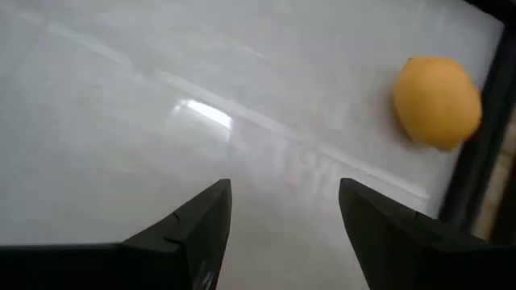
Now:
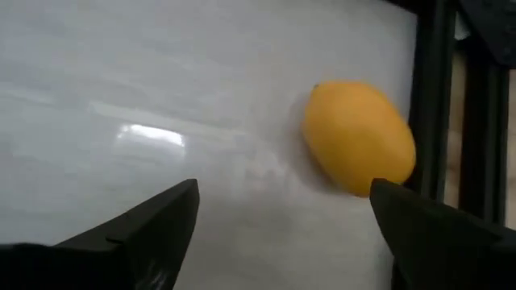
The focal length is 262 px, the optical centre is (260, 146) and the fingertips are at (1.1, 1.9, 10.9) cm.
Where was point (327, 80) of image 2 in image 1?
[419, 56]
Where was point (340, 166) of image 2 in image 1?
[419, 119]
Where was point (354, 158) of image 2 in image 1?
[433, 115]
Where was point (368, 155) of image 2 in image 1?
[444, 112]
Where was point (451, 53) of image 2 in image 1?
out of view
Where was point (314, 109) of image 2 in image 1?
[406, 74]
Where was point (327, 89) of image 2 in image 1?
[420, 61]
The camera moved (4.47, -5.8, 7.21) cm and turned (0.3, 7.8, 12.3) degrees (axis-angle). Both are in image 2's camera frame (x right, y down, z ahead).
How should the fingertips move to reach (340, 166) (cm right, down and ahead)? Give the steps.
Match in image 1: (419, 119)
Lens distortion: small
Corrected for the turn = (419, 119) rotated by (-0.3, -7.8, -12.3) degrees = (365, 95)
Shift in y = 95 − 166 = -71 px
Pixels from centre = 95 − 146 = -51 px
Depth = (focal length × move down − pixels from centre × move ahead) ÷ shift = (262 × (-5.8) − (-51) × 7.21) ÷ (-71) = (-1519.6 − (-367.71)) ÷ (-71) = -1151.89 ÷ (-71) = 16.2 cm
Right of the camera = (x − centre x) × depth ÷ focal length = (340 − 260) × 16.2 ÷ 262 = 4.9 cm
Down from the camera = (y − centre y) × depth ÷ focal length = (166 − 146) × 16.2 ÷ 262 = 1.2 cm
From the fingertips = (right, down, depth) − fingertips = (4.9, 1.2, 16.2) − (1.1, 1.9, 10.9) = (3.8, -0.7, 5.3) cm
Would closing now pinch that exact spot? no
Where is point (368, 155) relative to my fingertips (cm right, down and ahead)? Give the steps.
Match in image 1: (444, 112)
Lens distortion: small
Corrected for the turn = (444, 112) rotated by (-0.3, -7.8, -12.3) degrees = (385, 84)
Shift in y = 84 − 155 = -71 px
Pixels from centre = 84 − 146 = -62 px
Depth = (focal length × move down − pixels from centre × move ahead) ÷ shift = (262 × (-5.8) − (-62) × 7.21) ÷ (-71) = (-1519.6 − (-447.02)) ÷ (-71) = -1072.58 ÷ (-71) = 15.1 cm
Right of the camera = (x − centre x) × depth ÷ focal length = (368 − 260) × 15.1 ÷ 262 = 6.2 cm
Down from the camera = (y − centre y) × depth ÷ focal length = (155 − 146) × 15.1 ÷ 262 = 0.5 cm
From the fingertips = (right, down, depth) − fingertips = (6.2, 0.5, 15.1) − (1.1, 1.9, 10.9) = (5.1, -1.4, 4.2) cm
Would closing now pinch that exact spot? no
